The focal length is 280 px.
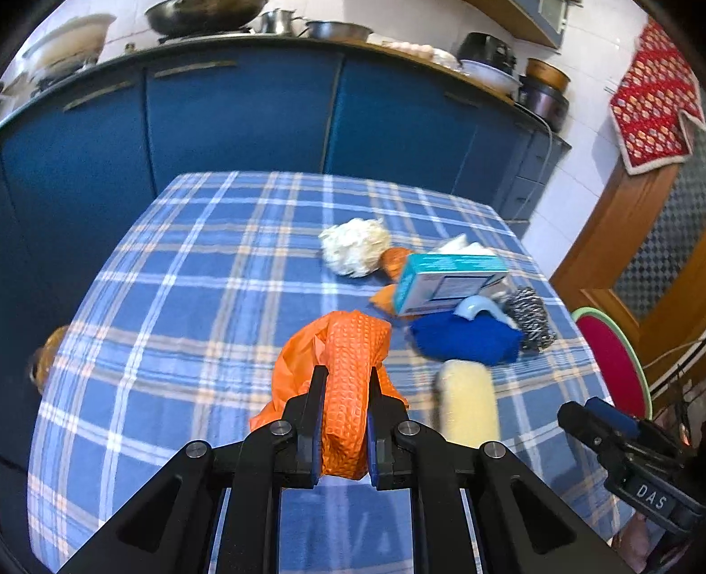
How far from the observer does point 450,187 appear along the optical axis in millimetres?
832

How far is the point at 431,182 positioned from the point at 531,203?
79.7 cm

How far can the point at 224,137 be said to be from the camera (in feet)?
1.435

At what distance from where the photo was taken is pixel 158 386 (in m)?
0.146

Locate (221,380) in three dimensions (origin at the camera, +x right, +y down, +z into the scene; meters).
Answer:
(-0.087, 0.061, 0.162)

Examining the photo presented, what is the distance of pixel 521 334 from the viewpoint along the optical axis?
0.190 m

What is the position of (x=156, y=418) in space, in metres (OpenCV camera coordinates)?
(-0.127, 0.083, 0.130)

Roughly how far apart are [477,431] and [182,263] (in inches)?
11.12

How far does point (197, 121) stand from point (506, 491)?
590mm

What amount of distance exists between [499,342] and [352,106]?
0.553m

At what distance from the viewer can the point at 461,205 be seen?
1.442 feet

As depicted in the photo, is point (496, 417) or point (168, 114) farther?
point (168, 114)

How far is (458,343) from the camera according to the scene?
0.632 ft

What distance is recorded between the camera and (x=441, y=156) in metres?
0.720

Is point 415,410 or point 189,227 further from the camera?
point 189,227

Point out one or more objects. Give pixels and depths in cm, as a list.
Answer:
- orange bag (350, 350): 10.8 cm
- table (174, 282): 21.2 cm

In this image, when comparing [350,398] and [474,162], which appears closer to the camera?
[350,398]

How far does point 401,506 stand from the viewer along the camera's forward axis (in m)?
0.123
